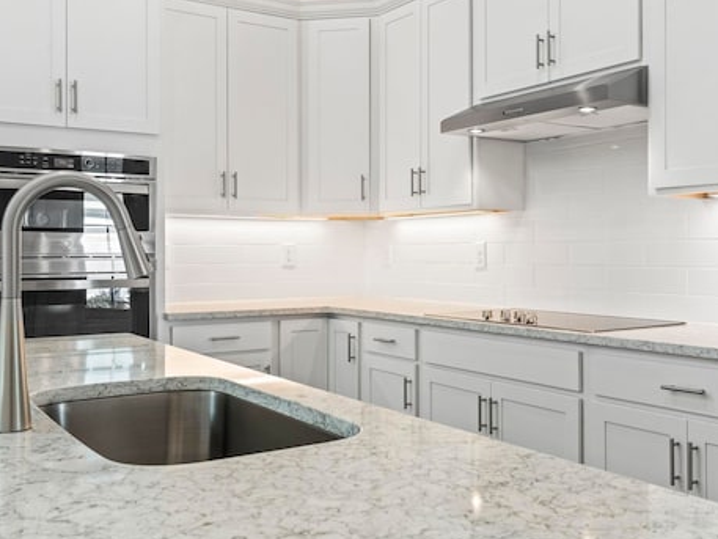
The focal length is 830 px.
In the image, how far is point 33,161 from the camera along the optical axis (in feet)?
11.5

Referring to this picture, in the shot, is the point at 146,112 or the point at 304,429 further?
the point at 146,112

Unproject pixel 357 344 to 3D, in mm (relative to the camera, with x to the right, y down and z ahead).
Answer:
(-7, 362, 3977)

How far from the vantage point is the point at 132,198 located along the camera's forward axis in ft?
12.2

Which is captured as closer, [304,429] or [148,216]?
[304,429]

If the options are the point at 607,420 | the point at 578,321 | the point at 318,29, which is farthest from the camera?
the point at 318,29

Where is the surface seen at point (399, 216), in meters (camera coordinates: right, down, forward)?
(0.22, -0.29, 4.40)

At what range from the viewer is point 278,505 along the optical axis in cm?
90

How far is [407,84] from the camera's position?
4133 mm

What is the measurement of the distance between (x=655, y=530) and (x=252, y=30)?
387cm

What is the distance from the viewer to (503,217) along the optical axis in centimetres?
397

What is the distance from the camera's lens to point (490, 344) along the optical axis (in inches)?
123

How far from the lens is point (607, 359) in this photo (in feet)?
8.69

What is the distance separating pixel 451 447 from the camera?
1150 millimetres

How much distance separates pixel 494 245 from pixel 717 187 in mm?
1492

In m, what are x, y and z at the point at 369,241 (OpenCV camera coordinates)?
(0.07, -0.17, 4.94)

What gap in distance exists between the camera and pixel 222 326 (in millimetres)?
3925

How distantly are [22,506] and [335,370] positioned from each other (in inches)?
128

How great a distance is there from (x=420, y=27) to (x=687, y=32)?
161 centimetres

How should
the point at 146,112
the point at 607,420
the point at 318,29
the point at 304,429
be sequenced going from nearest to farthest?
the point at 304,429, the point at 607,420, the point at 146,112, the point at 318,29

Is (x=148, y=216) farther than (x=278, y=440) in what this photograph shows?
Yes

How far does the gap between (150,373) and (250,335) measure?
2.17 m

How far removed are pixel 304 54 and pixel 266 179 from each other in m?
0.73
